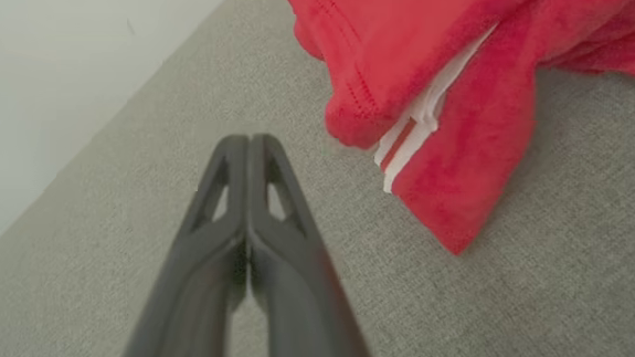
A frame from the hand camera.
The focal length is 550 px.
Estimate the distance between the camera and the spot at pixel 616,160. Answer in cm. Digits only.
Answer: 18.0
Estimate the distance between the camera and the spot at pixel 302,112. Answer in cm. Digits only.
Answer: 27.7
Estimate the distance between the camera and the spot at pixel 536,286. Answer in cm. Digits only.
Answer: 17.9
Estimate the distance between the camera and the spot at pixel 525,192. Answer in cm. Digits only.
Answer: 19.1
